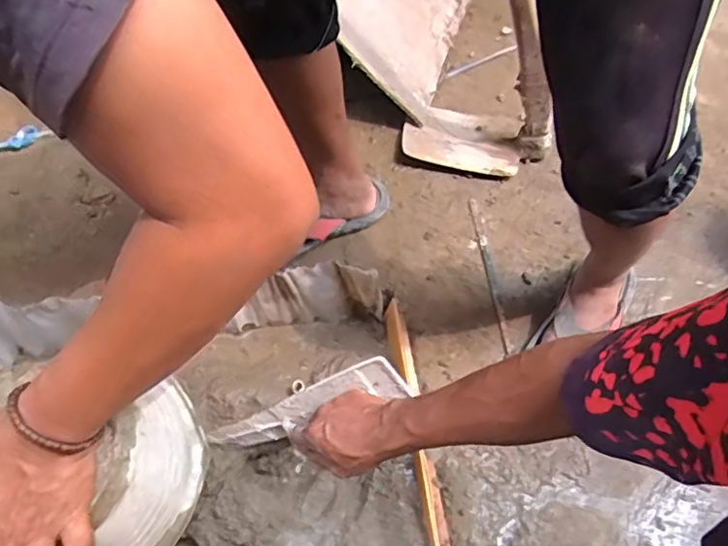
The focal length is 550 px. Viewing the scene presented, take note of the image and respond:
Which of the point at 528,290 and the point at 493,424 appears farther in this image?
the point at 528,290

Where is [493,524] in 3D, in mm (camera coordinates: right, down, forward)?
(166, 321, 689)

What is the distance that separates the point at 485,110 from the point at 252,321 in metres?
0.646

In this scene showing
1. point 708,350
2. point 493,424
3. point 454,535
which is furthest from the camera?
point 454,535

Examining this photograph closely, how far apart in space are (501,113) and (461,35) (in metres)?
0.252

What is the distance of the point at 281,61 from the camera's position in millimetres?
659

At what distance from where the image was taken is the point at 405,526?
0.699m

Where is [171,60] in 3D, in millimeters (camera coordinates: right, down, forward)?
(-94, -105, 284)

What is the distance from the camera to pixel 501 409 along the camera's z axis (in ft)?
1.456

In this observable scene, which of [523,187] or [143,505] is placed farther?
[523,187]

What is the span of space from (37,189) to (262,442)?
0.567m

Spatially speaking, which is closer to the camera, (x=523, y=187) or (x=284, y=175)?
(x=284, y=175)

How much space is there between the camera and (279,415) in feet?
2.117

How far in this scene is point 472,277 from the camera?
897 millimetres

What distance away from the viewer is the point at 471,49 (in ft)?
4.033

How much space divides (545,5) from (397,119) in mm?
665

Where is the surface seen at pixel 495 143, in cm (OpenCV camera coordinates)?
(25.9, -25.3, 106.2)

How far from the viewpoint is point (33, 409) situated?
0.410 metres

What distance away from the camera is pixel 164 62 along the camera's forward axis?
0.282 m

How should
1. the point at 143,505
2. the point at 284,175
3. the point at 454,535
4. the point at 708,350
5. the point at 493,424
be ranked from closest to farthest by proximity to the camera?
the point at 708,350
the point at 284,175
the point at 493,424
the point at 143,505
the point at 454,535

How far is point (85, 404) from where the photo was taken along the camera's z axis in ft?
1.336

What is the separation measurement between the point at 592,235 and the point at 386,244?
0.351 metres

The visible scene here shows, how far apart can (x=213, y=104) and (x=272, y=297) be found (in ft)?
1.708
